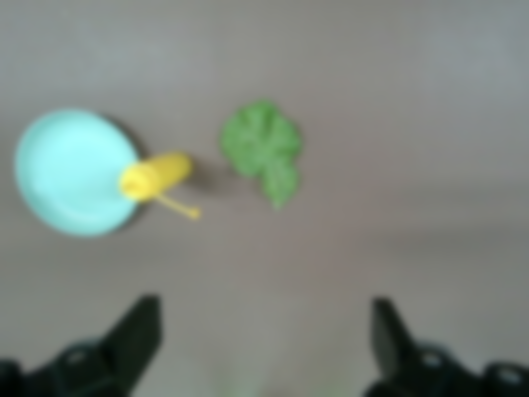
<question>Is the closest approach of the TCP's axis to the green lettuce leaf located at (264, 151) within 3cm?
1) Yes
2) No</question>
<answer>2</answer>
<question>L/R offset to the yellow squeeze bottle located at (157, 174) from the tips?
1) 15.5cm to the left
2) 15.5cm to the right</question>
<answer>1</answer>
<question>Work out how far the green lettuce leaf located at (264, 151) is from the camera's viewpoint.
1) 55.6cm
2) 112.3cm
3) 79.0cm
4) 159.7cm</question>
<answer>1</answer>
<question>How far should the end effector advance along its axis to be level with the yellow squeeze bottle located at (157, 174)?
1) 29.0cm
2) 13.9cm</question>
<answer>1</answer>
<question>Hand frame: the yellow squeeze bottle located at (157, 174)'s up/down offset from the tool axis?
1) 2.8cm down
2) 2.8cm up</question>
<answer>2</answer>
